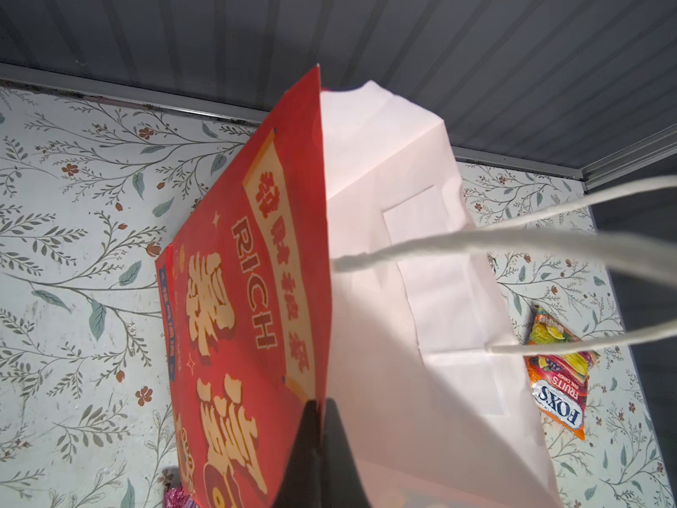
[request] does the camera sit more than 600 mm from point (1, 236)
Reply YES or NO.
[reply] NO
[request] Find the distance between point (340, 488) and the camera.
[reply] Around 6.2 cm.
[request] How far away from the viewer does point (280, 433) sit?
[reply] Roughly 10.0 cm.
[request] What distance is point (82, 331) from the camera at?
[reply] Somewhere near 27.9 cm.
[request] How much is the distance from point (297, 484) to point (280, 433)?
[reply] Approximately 4.2 cm.
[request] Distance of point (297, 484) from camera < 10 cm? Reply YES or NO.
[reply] YES
